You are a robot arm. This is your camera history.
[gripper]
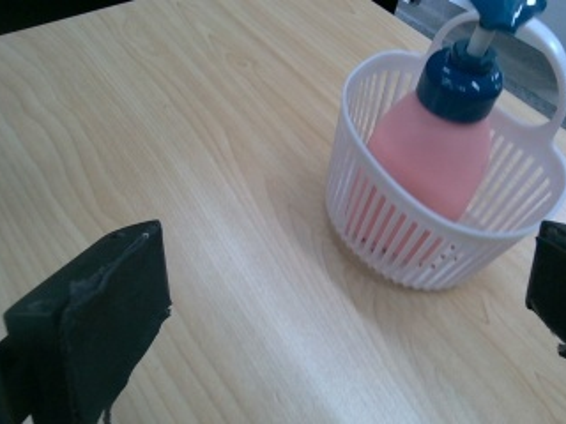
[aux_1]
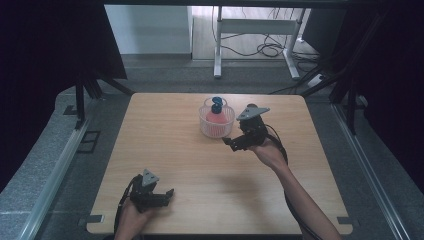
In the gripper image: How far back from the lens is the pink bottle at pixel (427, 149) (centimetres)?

roughly 18.5 cm

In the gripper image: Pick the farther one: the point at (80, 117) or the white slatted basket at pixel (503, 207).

the point at (80, 117)

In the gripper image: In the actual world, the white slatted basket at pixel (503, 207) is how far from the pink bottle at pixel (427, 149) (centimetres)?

roughly 9.1 cm

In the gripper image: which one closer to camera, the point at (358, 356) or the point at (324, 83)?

the point at (358, 356)

